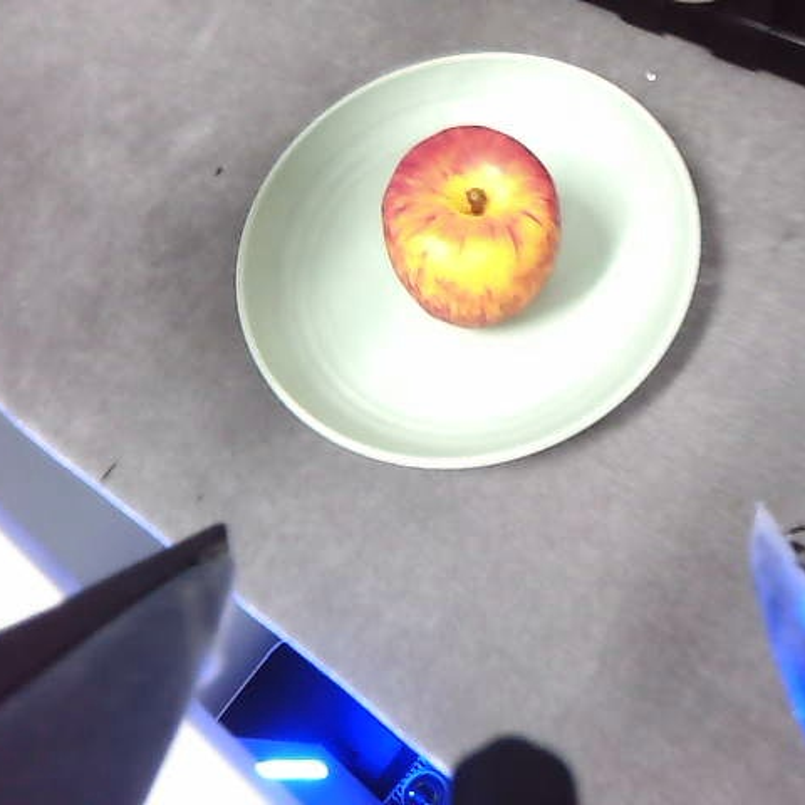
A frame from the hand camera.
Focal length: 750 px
**If each were laid down on its own shelf, which would need the longer shelf, the pale green plate at column 413, row 389 or the apple?**
the pale green plate

**Scanned at equal distance, which of the pale green plate at column 413, row 389 or the apple would fill fewer pixels of a time-of-flight sensor's image?**
the apple

